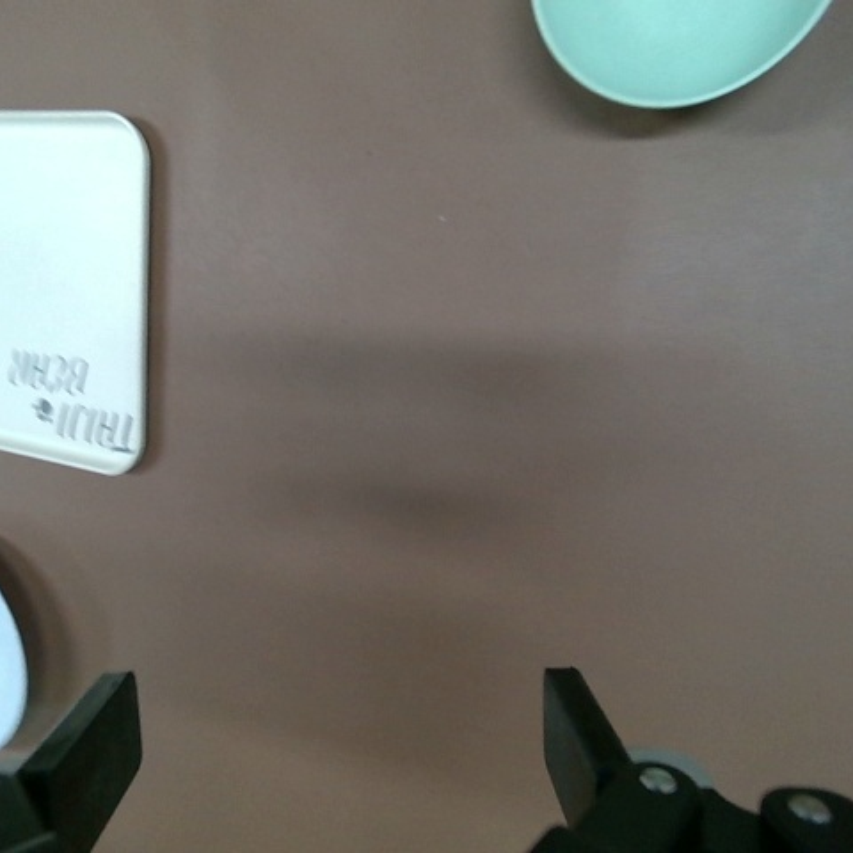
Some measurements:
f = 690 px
* **shift to point the gripper at the glossy pale plate at (x=661, y=54):** right: 6.1 inches, up: 9.0 inches
* **remaining stroke from the jaw tips to the glossy pale plate at (x=661, y=54):** 8.4 inches
